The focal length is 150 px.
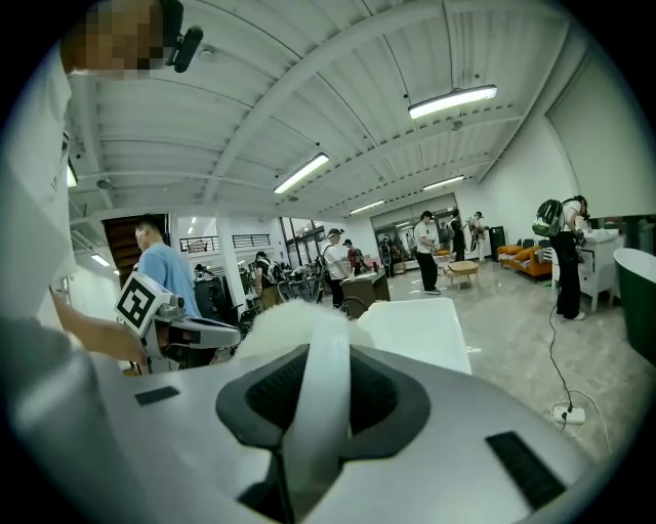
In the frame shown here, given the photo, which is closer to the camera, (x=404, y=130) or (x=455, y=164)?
(x=404, y=130)

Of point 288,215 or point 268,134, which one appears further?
point 288,215

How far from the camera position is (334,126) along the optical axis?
1644 millimetres

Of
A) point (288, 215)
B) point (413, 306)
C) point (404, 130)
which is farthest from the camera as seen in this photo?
point (288, 215)

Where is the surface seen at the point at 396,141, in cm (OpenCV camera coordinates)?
(105.5, -201.5, 195.4)

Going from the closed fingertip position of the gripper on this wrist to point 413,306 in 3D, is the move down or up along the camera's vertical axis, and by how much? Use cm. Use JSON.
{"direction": "down", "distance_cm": 28.2}

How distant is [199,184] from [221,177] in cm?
62.7

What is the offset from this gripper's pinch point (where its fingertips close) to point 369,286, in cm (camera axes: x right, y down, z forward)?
(51.3, 17.0, 182.1)

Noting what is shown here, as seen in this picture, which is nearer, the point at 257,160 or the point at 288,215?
the point at 257,160

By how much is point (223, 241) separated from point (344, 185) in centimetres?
290.8

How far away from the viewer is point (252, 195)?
2855 mm

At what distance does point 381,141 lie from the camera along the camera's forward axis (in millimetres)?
2052

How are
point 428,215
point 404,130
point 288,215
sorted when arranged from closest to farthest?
1. point 404,130
2. point 428,215
3. point 288,215

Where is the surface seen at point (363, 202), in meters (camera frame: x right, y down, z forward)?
(1.028, -2.022, 4.459)

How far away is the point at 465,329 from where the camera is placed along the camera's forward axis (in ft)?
4.50

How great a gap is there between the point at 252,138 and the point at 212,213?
1610 millimetres

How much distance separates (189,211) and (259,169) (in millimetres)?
1441

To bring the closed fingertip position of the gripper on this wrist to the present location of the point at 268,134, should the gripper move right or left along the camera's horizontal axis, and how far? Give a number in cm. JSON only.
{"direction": "left", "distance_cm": 76.9}

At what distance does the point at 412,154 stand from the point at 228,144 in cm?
316.0

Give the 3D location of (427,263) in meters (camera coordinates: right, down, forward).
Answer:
(1.817, -0.092, 2.598)

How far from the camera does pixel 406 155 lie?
249.9 cm

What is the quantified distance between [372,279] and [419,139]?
2259 millimetres

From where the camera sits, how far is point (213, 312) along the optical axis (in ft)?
7.89

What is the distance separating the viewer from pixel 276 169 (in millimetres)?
2288

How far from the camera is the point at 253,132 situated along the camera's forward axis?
1.26m

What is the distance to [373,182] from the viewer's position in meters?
3.57

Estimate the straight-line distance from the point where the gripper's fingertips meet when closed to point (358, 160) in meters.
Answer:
3.05
